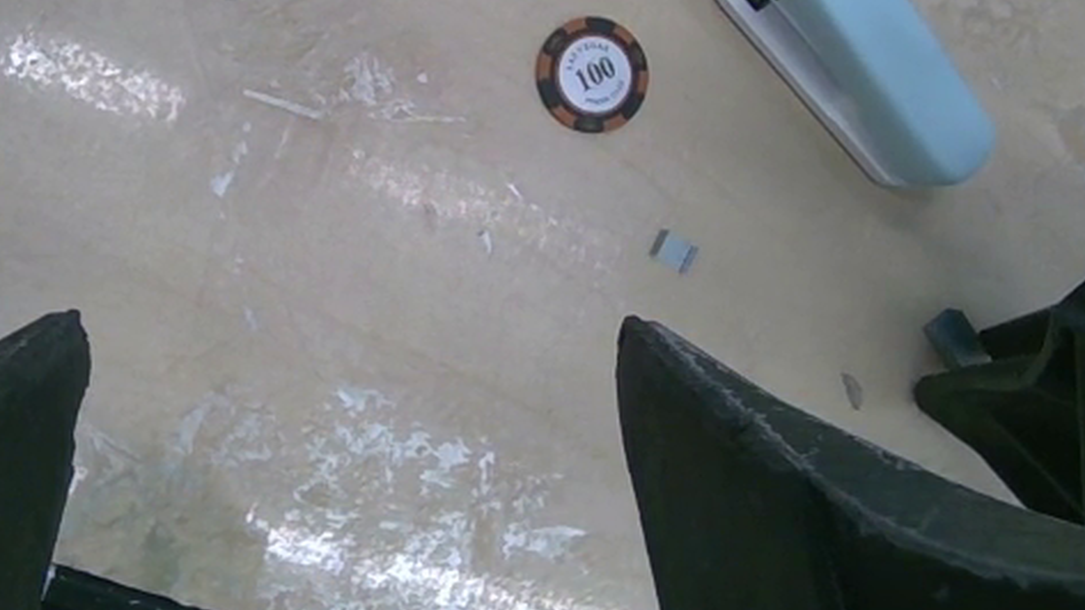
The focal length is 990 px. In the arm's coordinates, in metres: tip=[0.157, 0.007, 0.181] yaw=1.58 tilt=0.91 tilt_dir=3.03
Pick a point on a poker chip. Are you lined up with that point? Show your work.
Poker chip: at (592, 74)
Where the gripper would land if lowered vertically: (288, 280)
Error right in the image: about 0.103 m
Error up in the image: about 0.070 m
Image right, in the arm's axes = (cos(yaw), sin(yaw)) = (cos(1.58), sin(1.58)) = (-0.009, 1.000)
Image up, in the arm's axes = (-sin(yaw), cos(yaw)) = (-1.000, -0.009)
Move = error right * image right + error up * image up = 0.103 * (-0.009, 1.000) + 0.070 * (-1.000, -0.009) = (-0.071, 0.102) m
Goal = tip + move = (0.157, 0.007) + (-0.071, 0.102) = (0.086, 0.109) m
Length of the move = sqrt((-0.071)^2 + 0.102^2) = 0.124 m
Lined up (within 0.02 m)? 0.124 >= 0.02, so no
